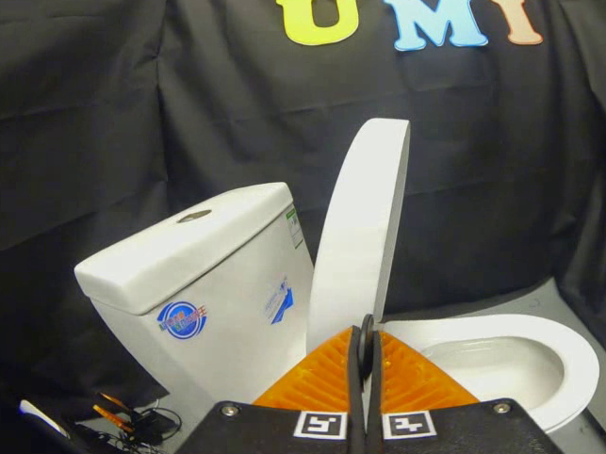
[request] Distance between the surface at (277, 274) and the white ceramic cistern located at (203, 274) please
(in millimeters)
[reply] I'd say 146 mm.
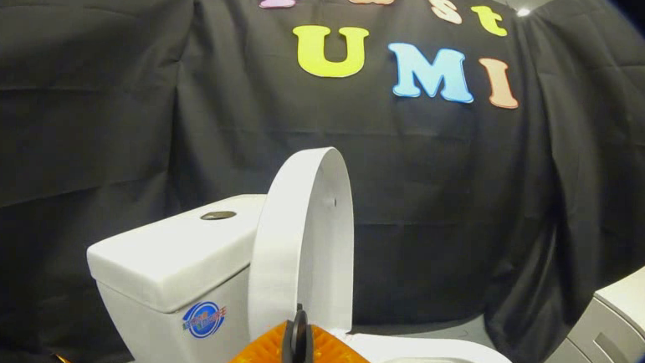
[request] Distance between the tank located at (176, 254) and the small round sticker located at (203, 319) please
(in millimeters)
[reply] I'd say 67 mm.
